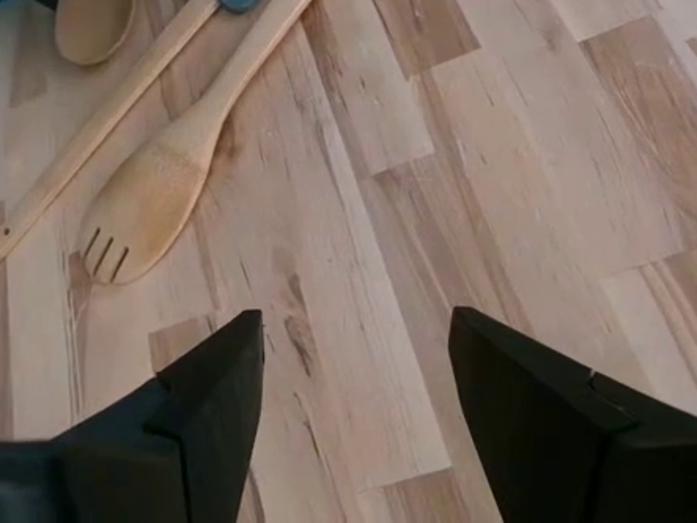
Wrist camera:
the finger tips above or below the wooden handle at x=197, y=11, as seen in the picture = below
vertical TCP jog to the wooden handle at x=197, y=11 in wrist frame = up 77 mm
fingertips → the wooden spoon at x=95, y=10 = 353 mm
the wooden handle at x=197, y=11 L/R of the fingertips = left
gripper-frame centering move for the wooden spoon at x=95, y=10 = left 170 mm and up 80 mm
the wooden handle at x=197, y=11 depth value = 331 mm
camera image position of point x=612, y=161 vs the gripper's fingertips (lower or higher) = higher
